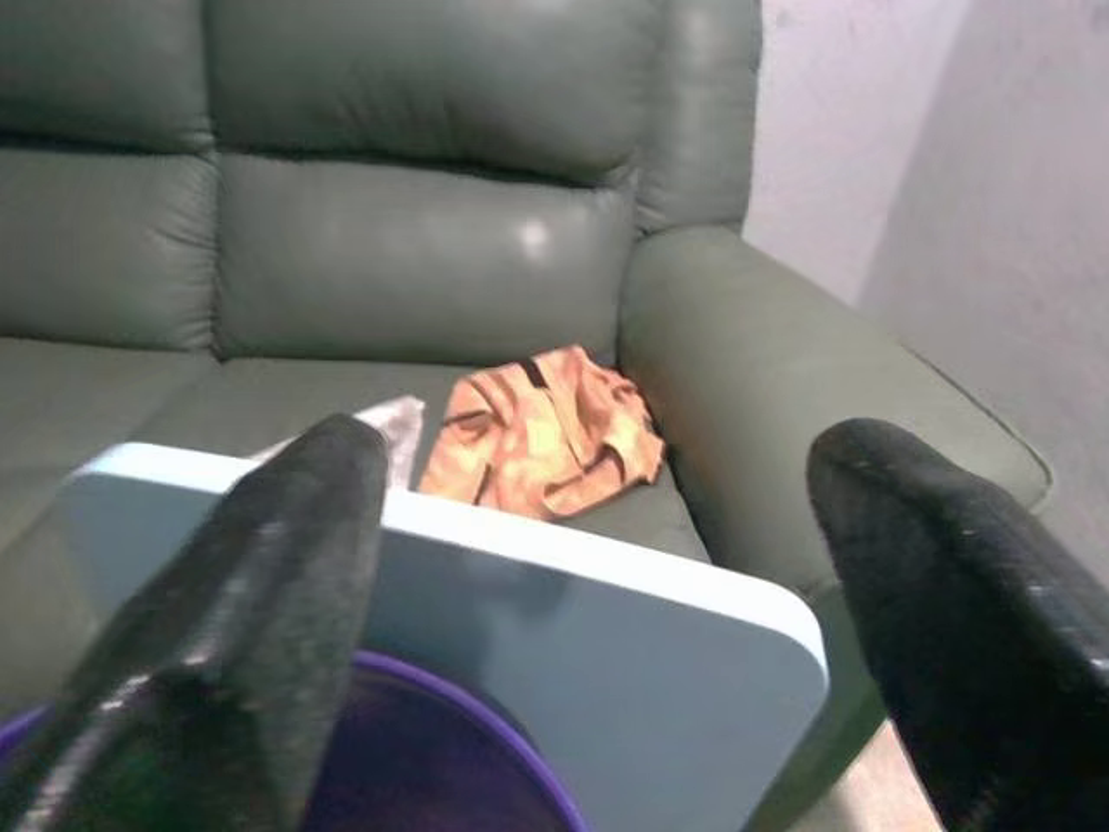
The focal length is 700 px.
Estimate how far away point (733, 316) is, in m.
0.738
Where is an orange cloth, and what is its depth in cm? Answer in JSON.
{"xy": [544, 437], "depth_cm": 70.9}
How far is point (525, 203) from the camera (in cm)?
86.6
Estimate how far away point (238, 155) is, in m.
0.869
